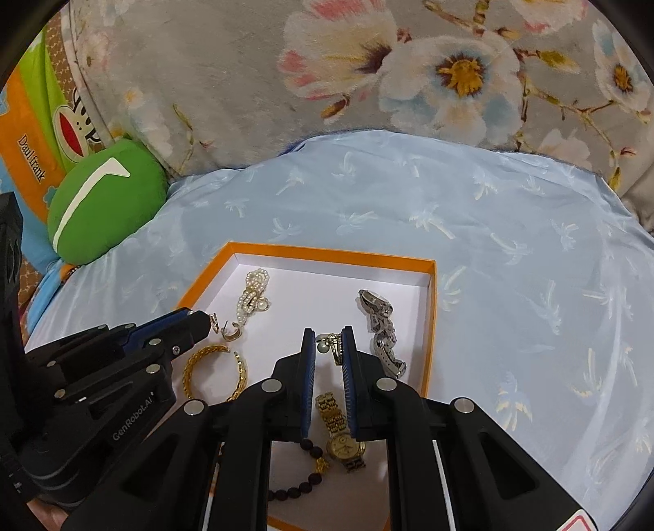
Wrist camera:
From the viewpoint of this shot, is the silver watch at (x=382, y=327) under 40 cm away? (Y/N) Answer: Y
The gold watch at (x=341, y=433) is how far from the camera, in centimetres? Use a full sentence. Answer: Looking through the camera, the gold watch at (x=341, y=433) is about 12.9 cm away.
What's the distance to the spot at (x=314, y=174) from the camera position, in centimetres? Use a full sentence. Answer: The range from the camera to the spot at (x=314, y=174) is 34.1 cm.
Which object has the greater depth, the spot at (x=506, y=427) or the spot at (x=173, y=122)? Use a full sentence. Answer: Out of the spot at (x=506, y=427) and the spot at (x=173, y=122), the one further from the camera is the spot at (x=173, y=122).
